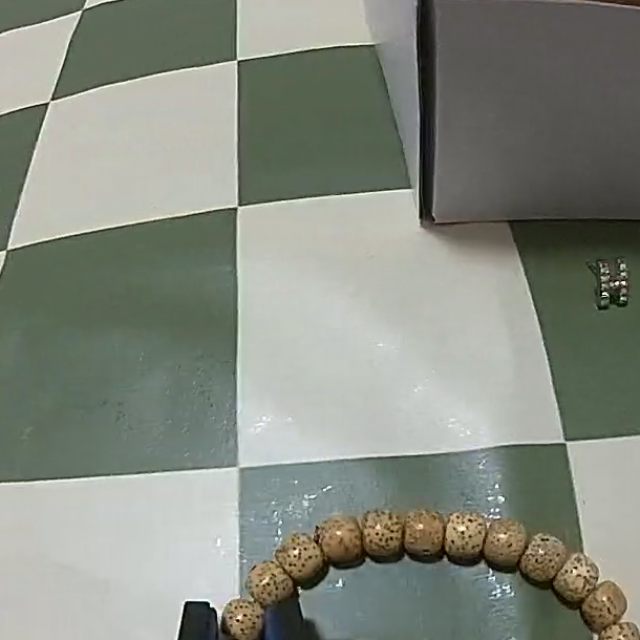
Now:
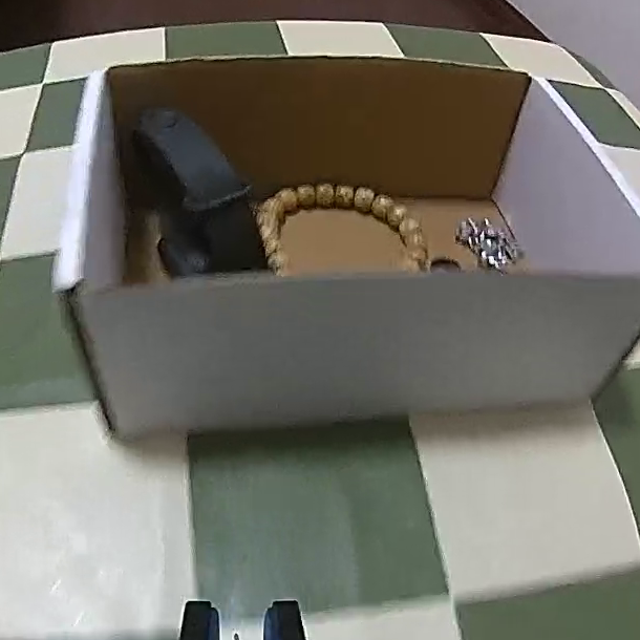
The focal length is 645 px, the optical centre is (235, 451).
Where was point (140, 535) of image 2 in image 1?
[475, 332]
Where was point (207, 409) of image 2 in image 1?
[541, 188]
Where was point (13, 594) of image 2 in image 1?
[315, 405]
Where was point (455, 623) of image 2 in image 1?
out of view
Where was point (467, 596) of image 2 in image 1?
out of view
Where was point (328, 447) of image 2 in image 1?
out of view
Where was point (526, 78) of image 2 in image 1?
out of view
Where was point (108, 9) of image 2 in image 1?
out of view
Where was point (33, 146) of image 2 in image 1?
out of view
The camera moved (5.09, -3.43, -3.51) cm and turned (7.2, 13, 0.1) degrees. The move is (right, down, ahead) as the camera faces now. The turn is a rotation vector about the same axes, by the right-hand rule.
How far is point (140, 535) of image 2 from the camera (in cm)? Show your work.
Match in image 1: (475, 332)
Lens distortion: too large to triangulate
Depth ~ 19.0 cm
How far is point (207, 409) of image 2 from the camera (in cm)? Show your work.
Match in image 1: (541, 188)
Lens distortion: too large to triangulate
Depth ~ 19.5 cm
